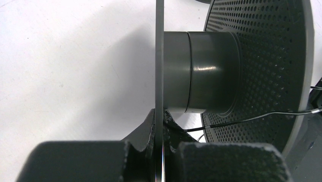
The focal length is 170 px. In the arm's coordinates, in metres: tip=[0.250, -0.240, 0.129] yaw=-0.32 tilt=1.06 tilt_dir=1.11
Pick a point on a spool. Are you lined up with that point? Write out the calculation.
Spool: at (212, 71)
Where the gripper would land if it went straight down: (145, 116)
Error right in the picture ≈ 0.043 m
Error up in the picture ≈ 0.038 m
Picture right, in the arm's axes = (cos(yaw), sin(yaw)) = (cos(-0.32), sin(-0.32)) = (0.949, -0.315)
Picture up, in the arm's axes = (-sin(yaw), cos(yaw)) = (0.315, 0.949)
Move = error right × picture right + error up × picture up = 0.043 × (0.949, -0.315) + 0.038 × (0.315, 0.949) = (0.053, 0.023) m
New position = tip + move = (0.250, -0.240) + (0.053, 0.023) = (0.303, -0.217) m
Length of the move = √(0.053² + 0.023²) = 0.058 m
Lined up (within 0.02 m)? 0.058 ≥ 0.02, so no
